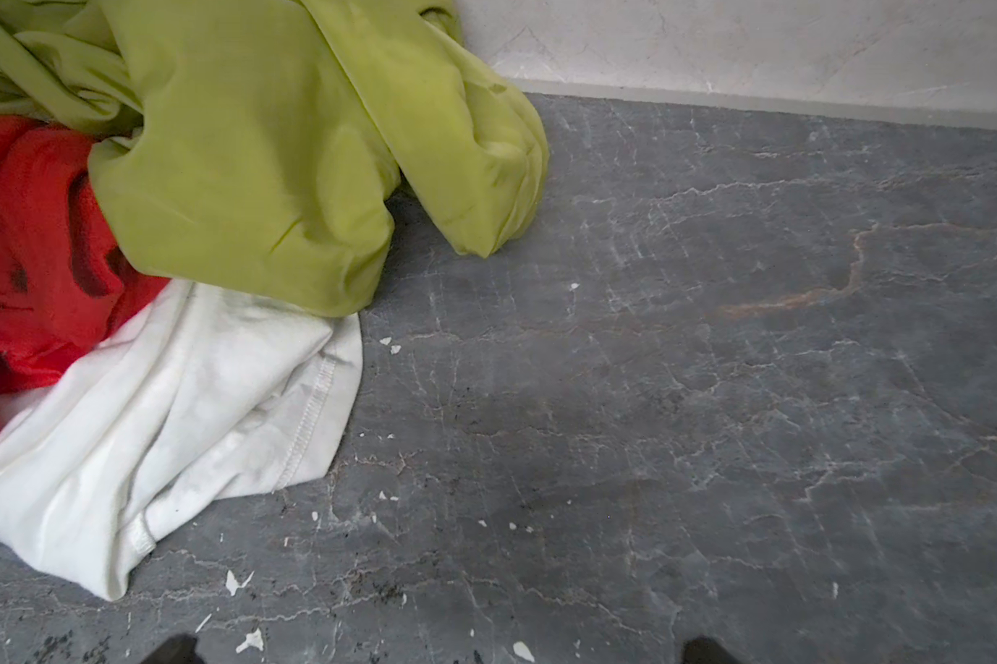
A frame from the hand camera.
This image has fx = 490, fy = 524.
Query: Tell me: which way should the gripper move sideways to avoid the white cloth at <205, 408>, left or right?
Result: right
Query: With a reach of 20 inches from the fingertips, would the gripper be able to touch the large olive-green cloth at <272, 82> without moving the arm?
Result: yes
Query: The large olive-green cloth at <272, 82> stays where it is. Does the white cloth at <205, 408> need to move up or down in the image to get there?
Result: up
